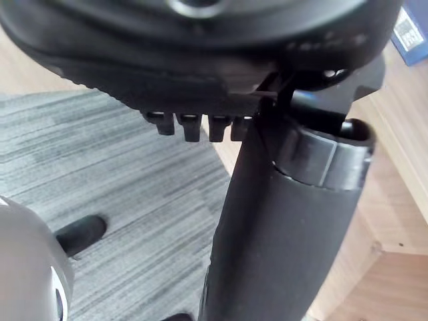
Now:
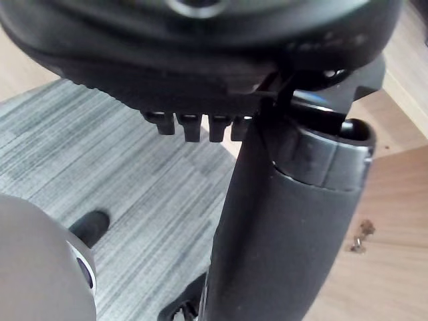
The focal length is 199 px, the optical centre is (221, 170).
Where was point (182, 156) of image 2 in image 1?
[197, 188]
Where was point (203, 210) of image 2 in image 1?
[198, 249]
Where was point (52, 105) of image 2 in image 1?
[99, 107]
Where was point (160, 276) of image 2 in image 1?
[133, 305]
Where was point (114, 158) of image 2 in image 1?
[134, 170]
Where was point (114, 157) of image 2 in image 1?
[134, 169]
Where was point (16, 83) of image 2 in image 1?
hidden
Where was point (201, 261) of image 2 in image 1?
[179, 304]
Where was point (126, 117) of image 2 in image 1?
[159, 136]
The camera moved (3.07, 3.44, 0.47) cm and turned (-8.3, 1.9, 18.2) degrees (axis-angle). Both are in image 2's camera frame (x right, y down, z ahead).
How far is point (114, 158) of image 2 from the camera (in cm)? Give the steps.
Same point in image 1: (134, 170)
Lens distortion: small
With the camera's turn undone = (134, 170) rotated by (8.3, -1.9, -18.2) degrees = (126, 170)
Parallax in x = 126 - 114 = 12 px
Pixels from centre = 126 - 221 = -95 px
Depth = (focal length × move right - pixels from centre × move ahead) / parallax = (199 × 3.07 - (-95) × 0.47) / 12 = (610.93 - (-44.65)) / 12 = 655.58 / 12 = 54.6 cm
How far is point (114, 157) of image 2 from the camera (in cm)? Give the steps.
Same point in image 1: (134, 169)
Lens distortion: small
With the camera's turn undone = (134, 169) rotated by (8.3, -1.9, -18.2) degrees = (126, 169)
Parallax in x = 126 - 114 = 12 px
Pixels from centre = 126 - 221 = -95 px
Depth = (focal length × move right - pixels from centre × move ahead) / parallax = (199 × 3.07 - (-95) × 0.47) / 12 = (610.93 - (-44.65)) / 12 = 655.58 / 12 = 54.6 cm
